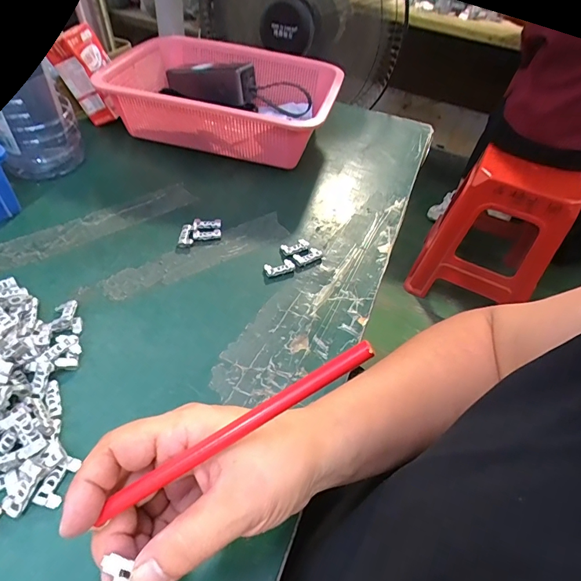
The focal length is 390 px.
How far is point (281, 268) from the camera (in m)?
0.398
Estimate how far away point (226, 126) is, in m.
0.508
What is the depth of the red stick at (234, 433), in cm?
18.2
